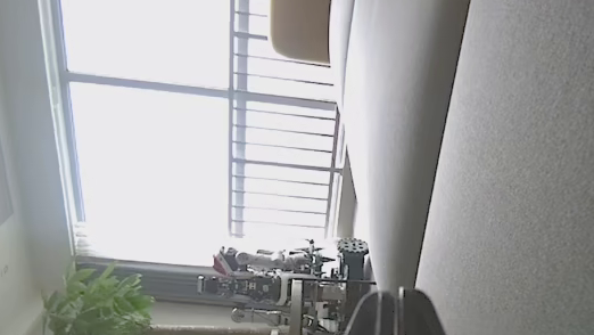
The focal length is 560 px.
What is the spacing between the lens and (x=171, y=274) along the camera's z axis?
3.806 meters

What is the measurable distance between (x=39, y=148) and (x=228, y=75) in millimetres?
1135

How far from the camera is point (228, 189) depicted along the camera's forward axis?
141.12 inches

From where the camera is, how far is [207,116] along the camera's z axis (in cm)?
342.9

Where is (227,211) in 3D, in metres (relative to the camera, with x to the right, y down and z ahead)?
(-0.431, 0.283, 3.653)

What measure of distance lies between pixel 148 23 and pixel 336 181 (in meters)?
1.354

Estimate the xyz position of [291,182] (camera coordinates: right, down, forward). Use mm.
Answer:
(-24, 98, 3515)

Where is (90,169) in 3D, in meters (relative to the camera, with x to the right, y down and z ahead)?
(-1.235, 0.020, 3.642)

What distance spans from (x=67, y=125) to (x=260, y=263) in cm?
151.3

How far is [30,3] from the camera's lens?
10.199 feet

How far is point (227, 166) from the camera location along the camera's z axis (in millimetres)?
3532

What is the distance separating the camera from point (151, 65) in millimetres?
3353

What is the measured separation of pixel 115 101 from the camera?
11.342 feet

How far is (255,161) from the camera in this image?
348.4 centimetres

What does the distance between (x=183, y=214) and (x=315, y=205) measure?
841 mm

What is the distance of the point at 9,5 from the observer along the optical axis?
10.226 ft
